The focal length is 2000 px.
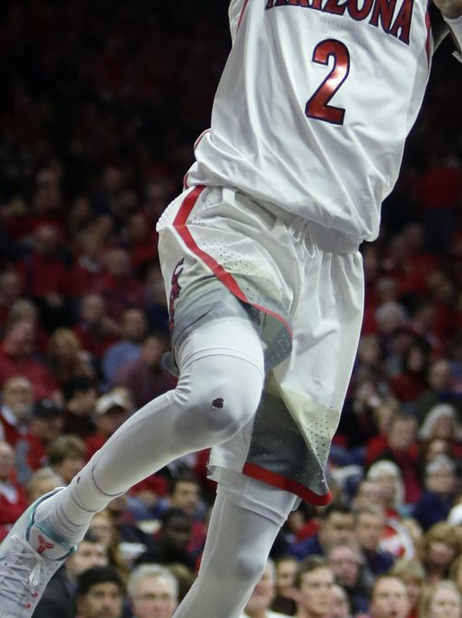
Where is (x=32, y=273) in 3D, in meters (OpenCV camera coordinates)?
(-1.40, -0.25, 14.14)

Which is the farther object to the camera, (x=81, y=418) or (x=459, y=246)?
(x=459, y=246)

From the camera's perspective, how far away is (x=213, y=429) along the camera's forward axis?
13.9 feet

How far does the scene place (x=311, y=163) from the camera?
4.59 m

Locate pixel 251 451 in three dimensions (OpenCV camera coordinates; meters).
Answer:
(0.05, 0.32, 4.59)

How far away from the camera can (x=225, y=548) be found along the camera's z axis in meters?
4.61

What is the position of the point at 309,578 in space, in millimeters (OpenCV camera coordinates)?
(371, 1279, 9594)

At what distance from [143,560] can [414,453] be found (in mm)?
3376

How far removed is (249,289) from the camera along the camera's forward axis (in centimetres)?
447

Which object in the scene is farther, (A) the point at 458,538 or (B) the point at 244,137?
(A) the point at 458,538

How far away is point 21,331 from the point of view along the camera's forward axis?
12.4 meters

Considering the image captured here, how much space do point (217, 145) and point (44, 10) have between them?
14.4 m

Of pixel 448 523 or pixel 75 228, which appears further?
pixel 75 228

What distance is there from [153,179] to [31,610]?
12.1m

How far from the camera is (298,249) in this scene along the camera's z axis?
15.2ft

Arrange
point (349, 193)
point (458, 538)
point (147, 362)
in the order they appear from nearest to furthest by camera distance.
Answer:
point (349, 193) → point (458, 538) → point (147, 362)

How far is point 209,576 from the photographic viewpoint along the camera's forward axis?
15.2 feet

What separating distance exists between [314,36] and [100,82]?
45.2 ft

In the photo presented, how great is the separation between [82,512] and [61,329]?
8.17m

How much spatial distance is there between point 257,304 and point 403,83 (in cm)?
68

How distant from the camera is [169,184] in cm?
1681

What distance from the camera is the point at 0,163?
16248 millimetres

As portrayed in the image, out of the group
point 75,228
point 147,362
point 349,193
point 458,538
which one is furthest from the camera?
point 75,228
